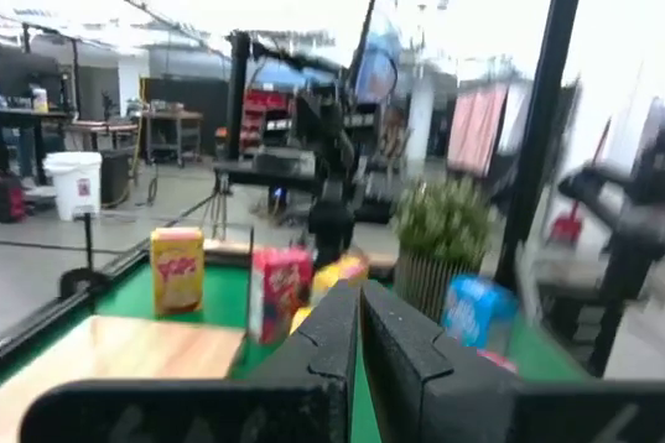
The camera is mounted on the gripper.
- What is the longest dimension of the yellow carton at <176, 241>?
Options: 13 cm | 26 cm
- 13 cm
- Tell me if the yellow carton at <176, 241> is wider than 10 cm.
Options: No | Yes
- No
